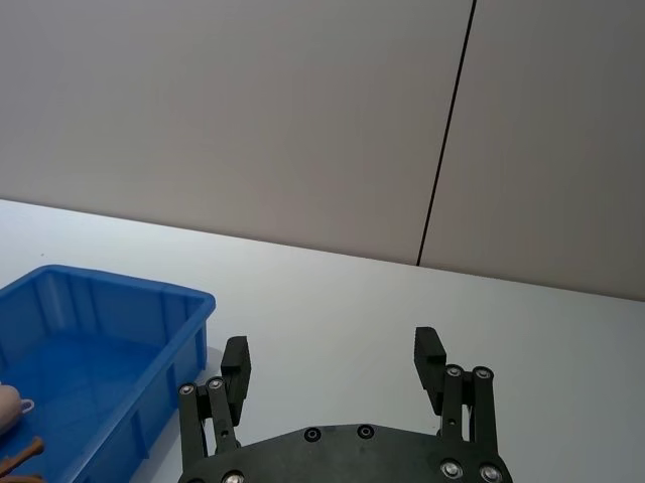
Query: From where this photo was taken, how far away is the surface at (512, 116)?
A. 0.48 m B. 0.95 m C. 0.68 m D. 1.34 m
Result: A
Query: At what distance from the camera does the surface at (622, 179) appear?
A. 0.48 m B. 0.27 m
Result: A
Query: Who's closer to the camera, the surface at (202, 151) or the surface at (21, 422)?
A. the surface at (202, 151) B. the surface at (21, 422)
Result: B
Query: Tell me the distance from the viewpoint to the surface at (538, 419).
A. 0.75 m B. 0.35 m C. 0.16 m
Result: B
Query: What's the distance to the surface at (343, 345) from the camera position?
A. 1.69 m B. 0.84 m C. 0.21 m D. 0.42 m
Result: D
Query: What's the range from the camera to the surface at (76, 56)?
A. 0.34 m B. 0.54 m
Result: B
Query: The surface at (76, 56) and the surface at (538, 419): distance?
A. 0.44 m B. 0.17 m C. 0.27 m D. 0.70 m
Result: D
